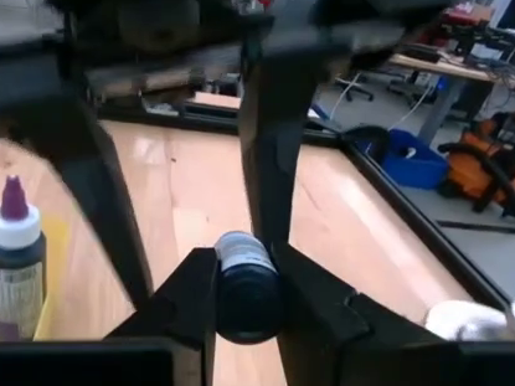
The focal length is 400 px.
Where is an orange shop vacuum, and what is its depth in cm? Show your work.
Location: (497, 154)
Edges: (482, 212), (498, 113)
Apparent span = √((498 − 482)² + (212 − 113)²) = 100 px
Physical span ≈ 63.3 cm
Depth = focal length × physical span / apparent span = 400 × 63.3 / 100 = 253.2 cm
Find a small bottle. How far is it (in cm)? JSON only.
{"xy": [15, 241], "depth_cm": 22.0}
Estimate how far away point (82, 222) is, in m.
0.386
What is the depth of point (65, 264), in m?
0.335
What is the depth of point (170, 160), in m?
0.528
